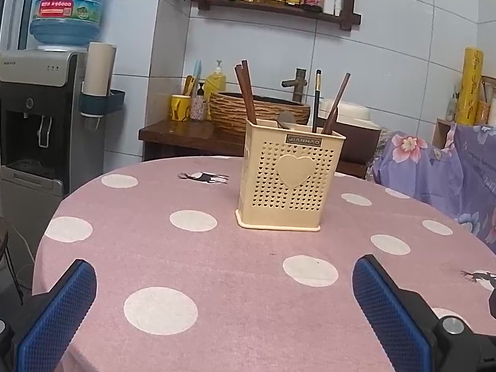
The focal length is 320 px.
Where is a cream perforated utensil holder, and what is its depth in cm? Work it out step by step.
Position in the image: (288, 179)
Edge pixels: (241, 172), (330, 183)
Size in the image = √((330 − 241)² + (183 − 172)²) = 90 px
Physical size ≈ 13.8 cm
Distance from the camera = focal length × physical size ÷ size in the image = 320 × 13.8 ÷ 90 = 49.1 cm
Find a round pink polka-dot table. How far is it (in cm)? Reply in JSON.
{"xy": [223, 319], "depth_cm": 28.2}
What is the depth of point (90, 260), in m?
0.34
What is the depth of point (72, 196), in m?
0.49
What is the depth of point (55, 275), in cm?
29.8
